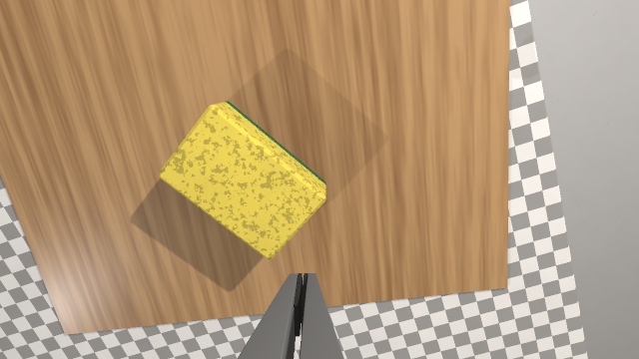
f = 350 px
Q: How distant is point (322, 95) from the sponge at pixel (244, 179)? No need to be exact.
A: 8cm
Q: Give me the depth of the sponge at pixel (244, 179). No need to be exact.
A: 21cm
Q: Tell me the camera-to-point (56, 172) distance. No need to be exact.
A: 25cm
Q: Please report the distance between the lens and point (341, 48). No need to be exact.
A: 22cm
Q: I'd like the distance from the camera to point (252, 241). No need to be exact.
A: 22cm
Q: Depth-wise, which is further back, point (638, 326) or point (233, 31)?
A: Point (638, 326)
